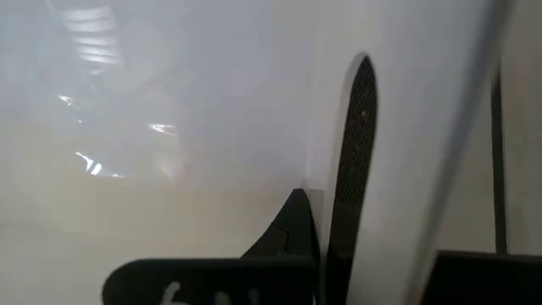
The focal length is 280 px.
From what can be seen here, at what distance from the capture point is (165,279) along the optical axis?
0.118ft

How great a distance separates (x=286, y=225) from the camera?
0.238ft

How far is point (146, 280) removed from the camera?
3.6cm

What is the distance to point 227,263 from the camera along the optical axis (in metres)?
0.035

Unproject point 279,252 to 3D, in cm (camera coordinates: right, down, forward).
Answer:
(0.1, 2.1, 6.0)

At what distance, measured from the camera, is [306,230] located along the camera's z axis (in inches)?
2.83

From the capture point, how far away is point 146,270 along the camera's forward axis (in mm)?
35

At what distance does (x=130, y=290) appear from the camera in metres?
0.037

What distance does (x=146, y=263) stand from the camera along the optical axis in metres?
0.035

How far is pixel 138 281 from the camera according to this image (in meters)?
0.036

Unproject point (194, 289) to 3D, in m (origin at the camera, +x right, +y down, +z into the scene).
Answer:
(-0.011, 0.018, 0.036)
